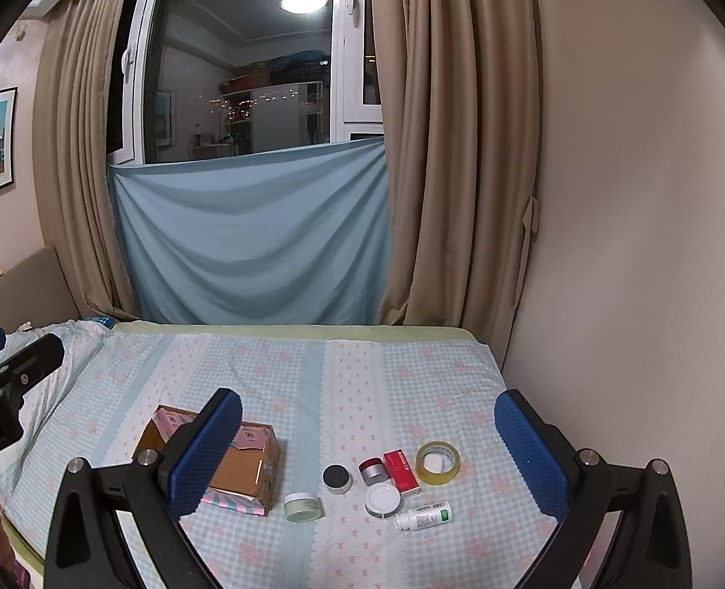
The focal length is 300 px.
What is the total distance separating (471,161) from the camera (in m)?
0.798

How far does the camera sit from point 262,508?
454 millimetres

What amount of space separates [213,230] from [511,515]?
135.3 centimetres

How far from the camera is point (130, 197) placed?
3.274 ft

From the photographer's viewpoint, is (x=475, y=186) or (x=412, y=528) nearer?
(x=412, y=528)

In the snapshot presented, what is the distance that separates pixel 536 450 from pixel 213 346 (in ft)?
3.418

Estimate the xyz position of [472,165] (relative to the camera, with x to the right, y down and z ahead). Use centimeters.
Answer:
(33.3, -39.5, 80.5)

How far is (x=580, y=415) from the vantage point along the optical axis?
0.580 meters

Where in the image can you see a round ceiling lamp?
(303, 1)

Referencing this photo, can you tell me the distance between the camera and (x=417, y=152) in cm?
77.9

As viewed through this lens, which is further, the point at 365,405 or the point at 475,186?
the point at 475,186

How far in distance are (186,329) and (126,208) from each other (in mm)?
675

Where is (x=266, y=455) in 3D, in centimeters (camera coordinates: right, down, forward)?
(-19.2, 31.7, 50.8)

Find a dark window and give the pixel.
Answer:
(238,71)

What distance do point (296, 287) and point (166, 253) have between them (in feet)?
2.122

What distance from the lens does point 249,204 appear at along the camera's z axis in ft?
3.508

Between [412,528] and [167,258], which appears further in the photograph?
[167,258]

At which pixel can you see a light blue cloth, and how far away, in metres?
(252, 237), 1.128 metres

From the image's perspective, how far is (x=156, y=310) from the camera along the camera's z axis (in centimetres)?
126.7

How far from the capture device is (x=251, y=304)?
126.4 centimetres

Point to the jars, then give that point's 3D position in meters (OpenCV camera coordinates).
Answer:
(337, 478), at (-0.051, 0.371, 0.518)

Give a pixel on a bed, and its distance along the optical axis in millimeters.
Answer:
[278,364], 876 millimeters
